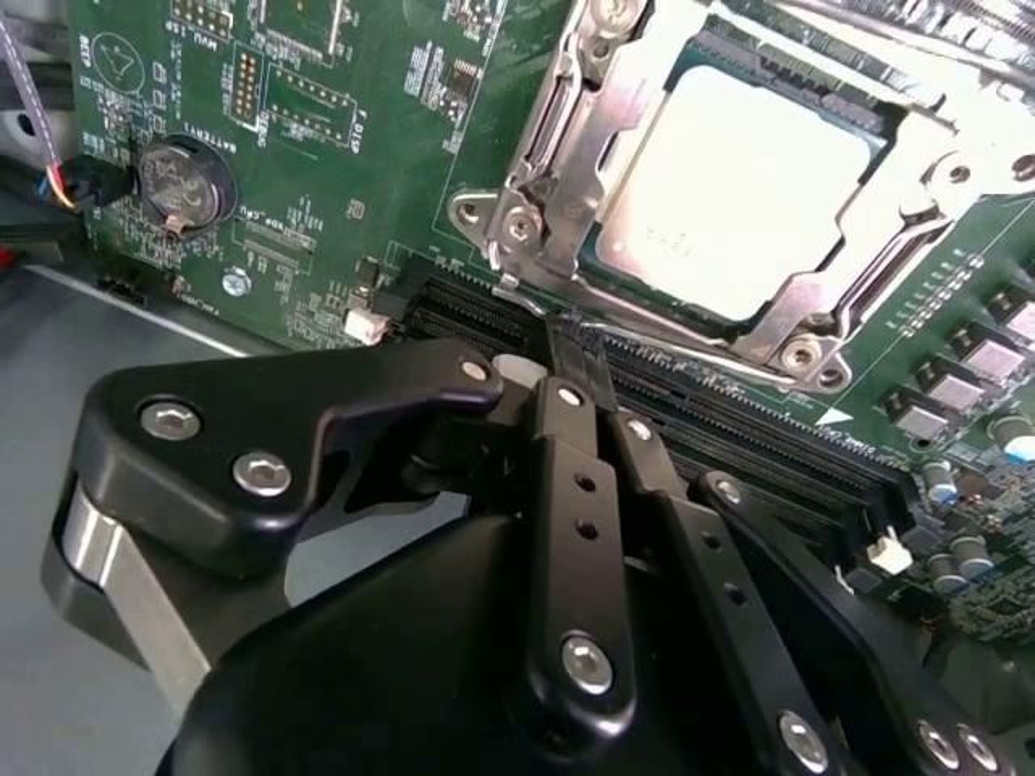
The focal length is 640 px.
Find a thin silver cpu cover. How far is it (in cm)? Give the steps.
Pixel: (741, 178)
Edge pixels: (686, 301), (785, 99)
Apparent size = √((785 - 686)² + (301 - 99)²) = 225 px
Real size ≈ 4.3 cm
Depth = focal length × real size / apparent size = 640 × 4.3 / 225 = 12.2 cm
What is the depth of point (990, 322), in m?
0.136
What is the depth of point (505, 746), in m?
0.061
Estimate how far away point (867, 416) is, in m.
0.158
